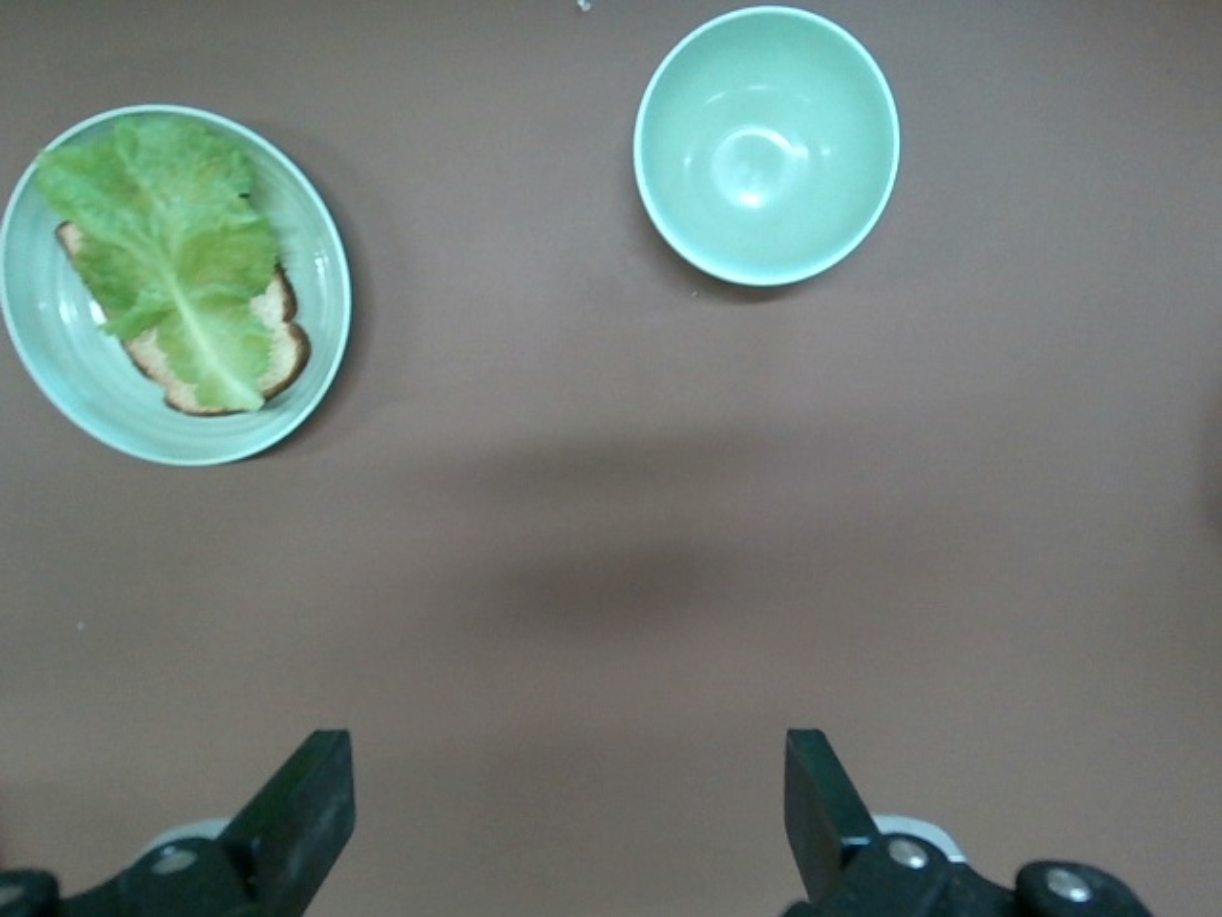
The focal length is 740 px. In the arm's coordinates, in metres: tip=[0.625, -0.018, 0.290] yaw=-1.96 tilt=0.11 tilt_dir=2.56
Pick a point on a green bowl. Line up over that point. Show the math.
Green bowl: at (764, 146)
Where the gripper would land: (610, 473)
Gap right in the picture ≈ 0.090 m
Gap up in the picture ≈ 0.187 m
Picture right, in the arm's axes = (cos(yaw), sin(yaw)) = (cos(-1.96), sin(-1.96)) = (-0.379, -0.925)
Picture up, in the arm's axes = (-sin(yaw), cos(yaw)) = (0.925, -0.379)
Move = gap right × picture right + gap up × picture up = 0.090 × (-0.379, -0.925) + 0.187 × (0.925, -0.379) = (0.139, -0.154) m
Target = tip + move = (0.625, -0.018) + (0.139, -0.154) = (0.764, -0.172) m
Length of the move = √(0.139² + (-0.154)²) = 0.207 m
Lined up to begin with (within 0.02 m)? 0.207 ≥ 0.02, so no
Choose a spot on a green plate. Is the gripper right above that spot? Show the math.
Green plate: at (56, 392)
Where the gripper would land: (610, 473)
Gap right in the picture ≈ -0.321 m
Gap up in the picture ≈ 0.058 m
Picture right, in the arm's axes = (cos(yaw), sin(yaw)) = (cos(-1.96), sin(-1.96)) = (-0.379, -0.925)
Picture up, in the arm's axes = (-sin(yaw), cos(yaw)) = (0.925, -0.379)
Move = gap right × picture right + gap up × picture up = -0.321 × (-0.379, -0.925) + 0.058 × (0.925, -0.379) = (0.175, 0.275) m
Target = tip + move = (0.625, -0.018) + (0.175, 0.275) = (0.800, 0.257) m
Length of the move = √(0.175² + 0.275²) = 0.326 m
Lined up (within 0.02 m)? 0.326 ≥ 0.02, so no
